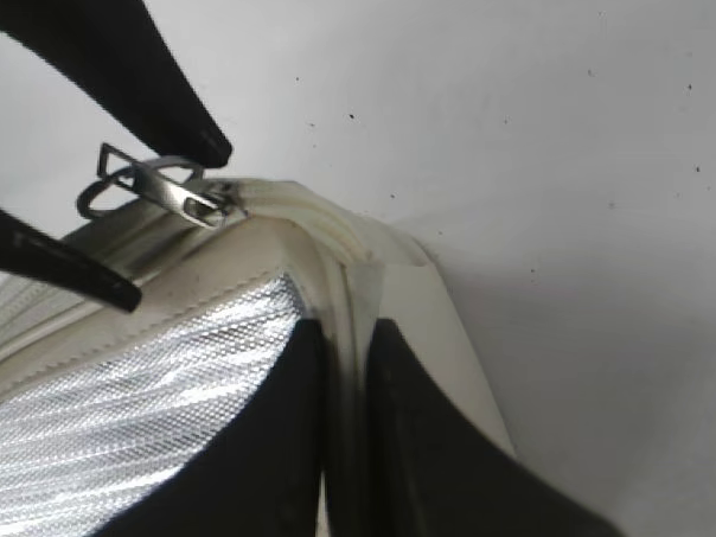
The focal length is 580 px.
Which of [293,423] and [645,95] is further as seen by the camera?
[645,95]

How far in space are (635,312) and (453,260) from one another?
2.67 inches

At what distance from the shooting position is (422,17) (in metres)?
0.235

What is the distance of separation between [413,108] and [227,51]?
0.094 metres

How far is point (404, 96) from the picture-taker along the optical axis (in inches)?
9.37

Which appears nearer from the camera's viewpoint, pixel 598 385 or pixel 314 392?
pixel 314 392

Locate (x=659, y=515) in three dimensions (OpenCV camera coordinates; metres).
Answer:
(0.106, 0.087, 0.211)

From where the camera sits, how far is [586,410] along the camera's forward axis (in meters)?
0.218

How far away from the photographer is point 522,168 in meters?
0.224

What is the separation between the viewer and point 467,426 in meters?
0.081

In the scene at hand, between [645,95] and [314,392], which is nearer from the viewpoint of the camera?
[314,392]

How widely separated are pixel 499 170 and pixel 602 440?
10.7 centimetres

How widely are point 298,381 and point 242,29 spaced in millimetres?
216

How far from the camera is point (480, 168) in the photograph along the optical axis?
0.229 metres

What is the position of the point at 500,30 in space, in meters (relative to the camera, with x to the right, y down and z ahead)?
(0.056, -0.093, 0.226)

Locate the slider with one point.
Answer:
(191, 200)

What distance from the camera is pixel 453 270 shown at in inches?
9.17

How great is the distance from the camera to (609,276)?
215mm
